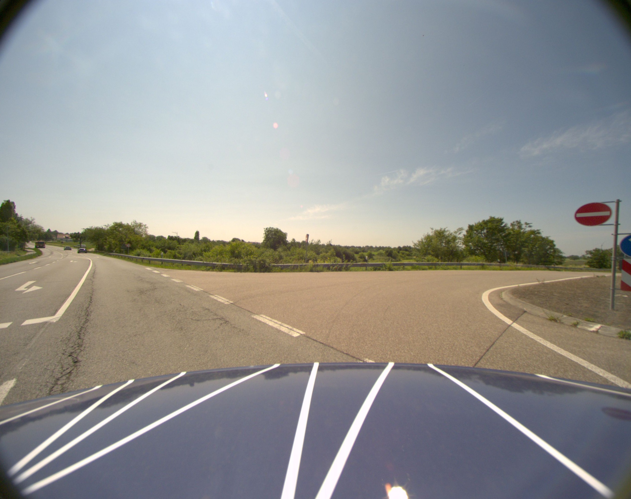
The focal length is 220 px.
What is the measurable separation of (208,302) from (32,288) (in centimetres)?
932

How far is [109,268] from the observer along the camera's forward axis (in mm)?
19078

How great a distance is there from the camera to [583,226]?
5641mm

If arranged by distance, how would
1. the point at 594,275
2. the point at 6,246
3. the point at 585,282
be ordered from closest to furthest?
the point at 585,282
the point at 594,275
the point at 6,246

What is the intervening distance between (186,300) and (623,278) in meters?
11.7

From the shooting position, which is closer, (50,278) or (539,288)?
(539,288)

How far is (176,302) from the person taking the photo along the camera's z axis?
7.12m

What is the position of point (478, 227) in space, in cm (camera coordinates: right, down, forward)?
(2612, -389, 3586)

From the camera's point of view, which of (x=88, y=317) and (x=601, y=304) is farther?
(x=601, y=304)

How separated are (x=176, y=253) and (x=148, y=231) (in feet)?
105

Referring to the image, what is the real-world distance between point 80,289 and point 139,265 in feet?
51.3

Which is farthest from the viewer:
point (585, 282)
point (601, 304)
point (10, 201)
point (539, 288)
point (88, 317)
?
point (10, 201)

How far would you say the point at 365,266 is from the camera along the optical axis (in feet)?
57.3

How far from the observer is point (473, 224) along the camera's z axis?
37506mm

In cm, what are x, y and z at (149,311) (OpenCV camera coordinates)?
(-451, 161, 598)

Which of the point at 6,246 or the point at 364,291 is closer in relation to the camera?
the point at 364,291

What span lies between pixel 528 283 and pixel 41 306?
2047 cm

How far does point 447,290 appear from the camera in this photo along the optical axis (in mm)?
9307

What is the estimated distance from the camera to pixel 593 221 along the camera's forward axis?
217 inches

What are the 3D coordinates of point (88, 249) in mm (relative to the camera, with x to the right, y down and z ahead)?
(-72637, -829, 70324)

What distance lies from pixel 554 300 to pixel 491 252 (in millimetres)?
36262

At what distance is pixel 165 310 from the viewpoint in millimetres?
6190

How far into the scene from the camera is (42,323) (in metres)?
5.07
